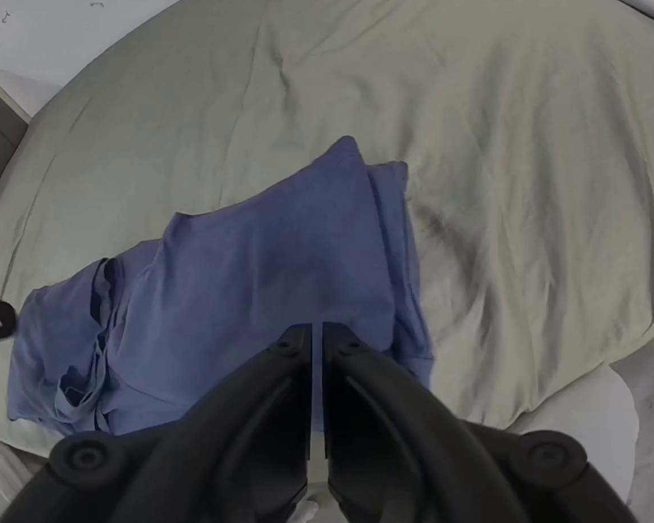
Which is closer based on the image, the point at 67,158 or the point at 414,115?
the point at 414,115

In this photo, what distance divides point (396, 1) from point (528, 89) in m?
0.238

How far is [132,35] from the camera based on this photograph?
0.697 meters

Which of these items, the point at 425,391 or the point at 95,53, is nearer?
the point at 425,391

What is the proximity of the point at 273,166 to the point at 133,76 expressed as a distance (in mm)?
503

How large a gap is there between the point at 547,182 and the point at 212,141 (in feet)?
1.015

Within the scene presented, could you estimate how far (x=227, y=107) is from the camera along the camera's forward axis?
1.061 feet

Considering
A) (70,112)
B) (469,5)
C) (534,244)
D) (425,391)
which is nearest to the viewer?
(425,391)

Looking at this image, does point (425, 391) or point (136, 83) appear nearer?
point (425, 391)

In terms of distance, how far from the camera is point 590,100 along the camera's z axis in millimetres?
190

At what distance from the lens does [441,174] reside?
21.4 cm

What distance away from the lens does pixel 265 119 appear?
29.3 cm

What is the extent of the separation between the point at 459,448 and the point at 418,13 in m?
0.418

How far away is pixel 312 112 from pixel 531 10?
30.3 centimetres

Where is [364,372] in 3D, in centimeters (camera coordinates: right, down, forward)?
(1.0, 3.0, 8.3)

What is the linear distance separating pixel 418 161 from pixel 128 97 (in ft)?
1.727

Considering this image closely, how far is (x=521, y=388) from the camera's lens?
0.500 ft

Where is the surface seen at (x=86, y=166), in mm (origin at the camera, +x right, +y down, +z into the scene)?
(-381, -132, 398)

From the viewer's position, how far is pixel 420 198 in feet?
0.696

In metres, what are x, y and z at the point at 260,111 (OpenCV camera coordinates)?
(-0.070, -0.154, 0.302)

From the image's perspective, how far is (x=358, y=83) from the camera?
0.275 m

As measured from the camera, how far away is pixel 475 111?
0.223 m

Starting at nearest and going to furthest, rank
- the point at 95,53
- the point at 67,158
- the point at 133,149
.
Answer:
the point at 133,149 < the point at 67,158 < the point at 95,53
